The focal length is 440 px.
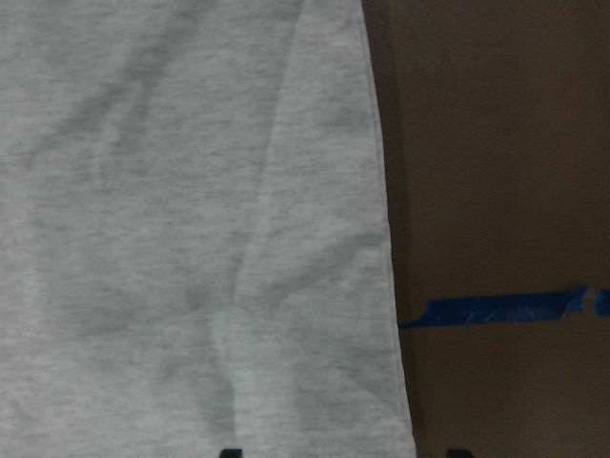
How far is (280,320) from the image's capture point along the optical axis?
156 mm

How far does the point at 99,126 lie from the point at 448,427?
0.166m

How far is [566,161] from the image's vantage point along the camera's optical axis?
0.504 feet

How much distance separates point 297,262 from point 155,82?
0.080 meters

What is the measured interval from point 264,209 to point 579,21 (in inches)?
4.98

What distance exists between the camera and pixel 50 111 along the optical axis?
0.156m

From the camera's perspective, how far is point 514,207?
0.508 feet

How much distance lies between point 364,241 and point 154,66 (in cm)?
9.5

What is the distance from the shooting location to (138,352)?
0.523 feet

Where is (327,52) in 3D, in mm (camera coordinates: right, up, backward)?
(7, 59, -149)

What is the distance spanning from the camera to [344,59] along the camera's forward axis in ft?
0.485

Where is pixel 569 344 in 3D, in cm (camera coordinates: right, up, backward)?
(9.4, -4.2, -15.7)

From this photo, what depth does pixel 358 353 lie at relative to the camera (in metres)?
0.155

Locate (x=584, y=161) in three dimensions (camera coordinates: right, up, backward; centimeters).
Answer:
(9.7, 2.3, -15.3)

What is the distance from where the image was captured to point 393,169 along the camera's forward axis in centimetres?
15.6

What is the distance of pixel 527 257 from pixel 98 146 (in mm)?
157

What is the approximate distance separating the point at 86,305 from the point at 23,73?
3.37 inches

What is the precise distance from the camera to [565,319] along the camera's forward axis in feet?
0.514
